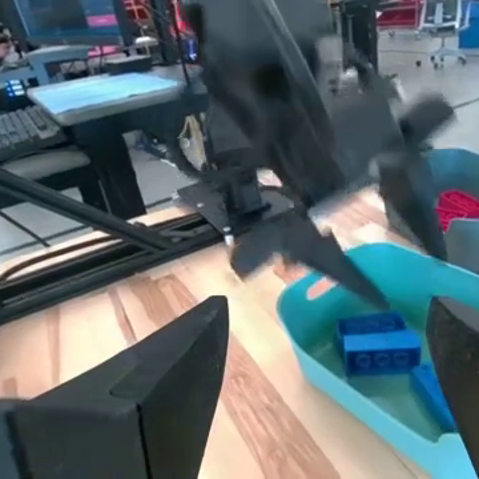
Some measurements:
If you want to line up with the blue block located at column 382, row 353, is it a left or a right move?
For the blue block located at column 382, row 353, it's right.
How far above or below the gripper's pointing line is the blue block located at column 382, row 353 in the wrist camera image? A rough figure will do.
161 millimeters down in the wrist view.
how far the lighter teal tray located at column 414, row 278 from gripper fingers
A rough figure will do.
Distance is 317 millimeters.
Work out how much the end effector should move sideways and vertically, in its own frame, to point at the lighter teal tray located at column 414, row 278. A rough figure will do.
You'd move 107 millimeters right and 120 millimeters down.
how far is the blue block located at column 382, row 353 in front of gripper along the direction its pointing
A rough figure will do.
The blue block located at column 382, row 353: 214 millimeters.
